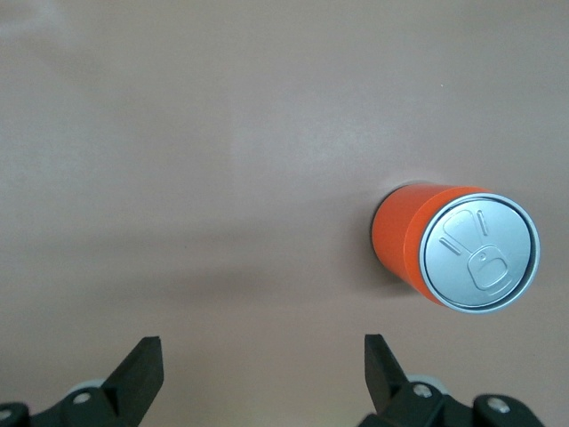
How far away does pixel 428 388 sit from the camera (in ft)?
0.35

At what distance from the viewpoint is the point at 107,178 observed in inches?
25.00

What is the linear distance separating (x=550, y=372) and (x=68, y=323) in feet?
3.19

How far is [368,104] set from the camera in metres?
0.63

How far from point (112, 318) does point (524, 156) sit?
2.794 ft

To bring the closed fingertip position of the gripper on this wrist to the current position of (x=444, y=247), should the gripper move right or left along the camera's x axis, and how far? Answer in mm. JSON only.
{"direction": "right", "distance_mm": 225}

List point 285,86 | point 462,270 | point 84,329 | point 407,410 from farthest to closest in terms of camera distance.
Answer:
point 84,329 → point 285,86 → point 462,270 → point 407,410

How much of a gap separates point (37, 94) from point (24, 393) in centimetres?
57.7

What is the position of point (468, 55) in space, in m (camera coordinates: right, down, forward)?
(0.335, -0.293, 0.626)

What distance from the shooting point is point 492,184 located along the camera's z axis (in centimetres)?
65.3

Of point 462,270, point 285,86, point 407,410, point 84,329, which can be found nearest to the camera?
point 407,410

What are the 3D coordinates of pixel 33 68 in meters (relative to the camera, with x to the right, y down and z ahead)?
(-0.454, -0.263, 0.610)

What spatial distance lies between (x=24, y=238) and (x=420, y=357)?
802 millimetres

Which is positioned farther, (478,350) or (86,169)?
(478,350)

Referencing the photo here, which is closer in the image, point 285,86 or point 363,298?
point 285,86

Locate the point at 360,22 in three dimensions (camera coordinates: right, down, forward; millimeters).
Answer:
(133, -347, 616)

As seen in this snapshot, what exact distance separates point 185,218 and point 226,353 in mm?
278

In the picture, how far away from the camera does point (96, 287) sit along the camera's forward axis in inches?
25.87

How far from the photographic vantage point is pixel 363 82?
2.059 feet

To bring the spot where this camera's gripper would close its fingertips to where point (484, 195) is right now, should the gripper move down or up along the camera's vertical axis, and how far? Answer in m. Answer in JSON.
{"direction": "up", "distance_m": 0.086}

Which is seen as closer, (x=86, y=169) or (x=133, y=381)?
(x=133, y=381)

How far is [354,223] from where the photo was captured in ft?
2.15

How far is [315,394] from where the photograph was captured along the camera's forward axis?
69.2 centimetres

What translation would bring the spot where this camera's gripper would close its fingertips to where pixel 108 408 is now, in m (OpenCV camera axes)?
(-0.041, -0.003, -0.065)

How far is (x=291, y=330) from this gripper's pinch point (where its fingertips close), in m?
0.54

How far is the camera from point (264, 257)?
2.162 feet

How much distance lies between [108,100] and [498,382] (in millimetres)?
941
